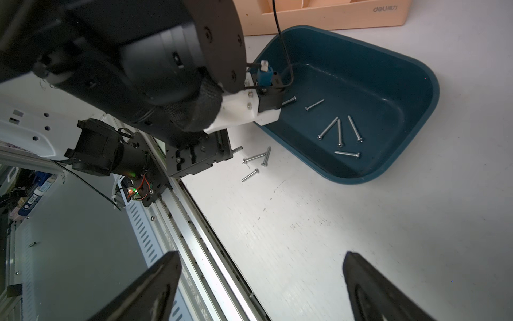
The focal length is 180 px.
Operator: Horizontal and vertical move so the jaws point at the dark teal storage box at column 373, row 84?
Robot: Right 171 millimeters, then up 61 millimeters
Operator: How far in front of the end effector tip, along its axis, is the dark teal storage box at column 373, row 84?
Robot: Around 227 millimeters
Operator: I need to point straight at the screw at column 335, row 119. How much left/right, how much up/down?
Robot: Right 122 millimeters, then up 13 millimeters
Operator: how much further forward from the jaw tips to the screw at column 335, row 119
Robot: Around 220 millimeters
